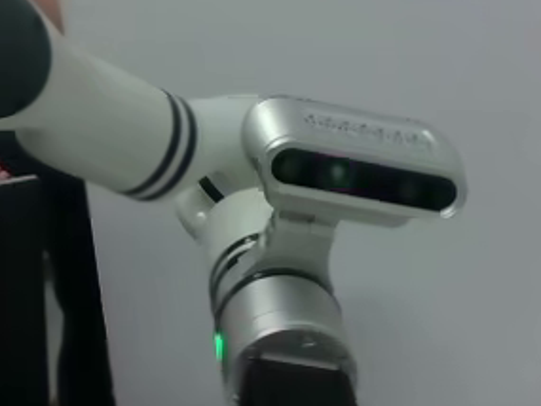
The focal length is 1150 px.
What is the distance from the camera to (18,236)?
2.312 feet

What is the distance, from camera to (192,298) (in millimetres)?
810

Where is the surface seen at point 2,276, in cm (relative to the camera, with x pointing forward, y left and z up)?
(70.9, 16.7, -4.6)

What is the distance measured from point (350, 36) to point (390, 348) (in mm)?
218

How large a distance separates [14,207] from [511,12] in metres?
0.338

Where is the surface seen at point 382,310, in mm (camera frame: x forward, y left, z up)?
(801, -77, -74)

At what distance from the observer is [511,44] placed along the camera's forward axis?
0.751m

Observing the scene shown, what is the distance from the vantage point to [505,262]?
0.786 metres

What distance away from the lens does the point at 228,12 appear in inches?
29.94

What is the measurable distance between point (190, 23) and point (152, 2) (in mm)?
29

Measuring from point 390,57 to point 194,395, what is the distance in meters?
0.278

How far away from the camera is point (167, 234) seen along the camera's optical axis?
80.0cm

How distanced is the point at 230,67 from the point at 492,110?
17.4 centimetres

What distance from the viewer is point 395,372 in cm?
81.1

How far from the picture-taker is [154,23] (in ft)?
2.514

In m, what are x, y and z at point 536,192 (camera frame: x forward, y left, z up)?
(0.773, -0.175, 0.007)

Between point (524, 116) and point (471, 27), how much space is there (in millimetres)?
68

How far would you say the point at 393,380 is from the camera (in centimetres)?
81.3
